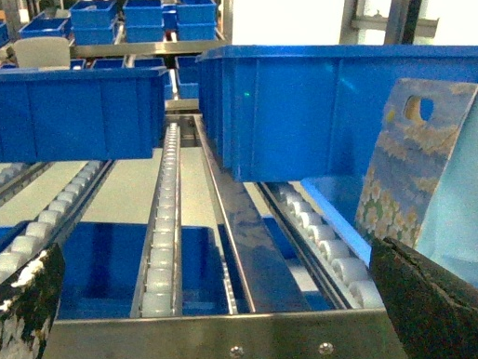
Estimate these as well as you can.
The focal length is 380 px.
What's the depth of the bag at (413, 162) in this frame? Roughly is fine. 0.29 m.
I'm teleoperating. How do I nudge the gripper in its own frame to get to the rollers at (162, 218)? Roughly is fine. Left: 0.04 m, down: 0.21 m, forward: 0.28 m.
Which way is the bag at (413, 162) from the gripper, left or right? Right.
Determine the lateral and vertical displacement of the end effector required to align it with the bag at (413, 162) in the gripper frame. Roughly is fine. Right: 0.17 m, down: 0.07 m.
